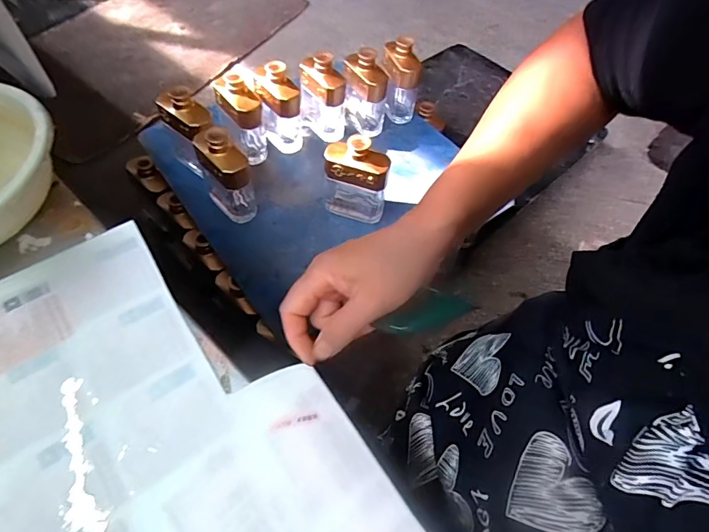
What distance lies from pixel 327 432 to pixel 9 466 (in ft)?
0.69

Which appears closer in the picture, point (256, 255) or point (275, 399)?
point (275, 399)

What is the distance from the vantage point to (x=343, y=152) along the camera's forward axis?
28.76 inches

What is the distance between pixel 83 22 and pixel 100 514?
173.4cm

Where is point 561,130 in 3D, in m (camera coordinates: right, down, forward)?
(0.153, -0.100, 0.323)

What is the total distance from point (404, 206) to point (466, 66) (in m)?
0.81

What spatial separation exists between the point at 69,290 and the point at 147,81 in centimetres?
126.5

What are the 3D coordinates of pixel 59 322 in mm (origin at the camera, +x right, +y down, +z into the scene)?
(-233, 44, 344)

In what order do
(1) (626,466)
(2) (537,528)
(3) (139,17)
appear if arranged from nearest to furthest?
(1) (626,466) < (2) (537,528) < (3) (139,17)

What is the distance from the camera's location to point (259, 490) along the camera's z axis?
0.29 meters

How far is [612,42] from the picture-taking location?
0.953ft

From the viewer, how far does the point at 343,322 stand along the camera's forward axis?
0.985 feet

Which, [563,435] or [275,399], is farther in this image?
[275,399]

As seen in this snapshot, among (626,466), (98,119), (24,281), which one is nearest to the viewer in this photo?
(626,466)

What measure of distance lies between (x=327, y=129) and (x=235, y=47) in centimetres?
90.8

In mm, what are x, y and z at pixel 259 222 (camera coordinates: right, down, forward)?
(-179, -83, 825)

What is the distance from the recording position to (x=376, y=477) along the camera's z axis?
0.976ft

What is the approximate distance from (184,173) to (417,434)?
0.68 meters

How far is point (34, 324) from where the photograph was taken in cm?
34.2

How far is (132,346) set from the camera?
33.5 centimetres

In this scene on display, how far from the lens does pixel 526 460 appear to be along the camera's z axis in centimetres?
28.3

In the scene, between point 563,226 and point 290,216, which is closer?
point 290,216

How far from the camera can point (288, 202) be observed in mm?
851
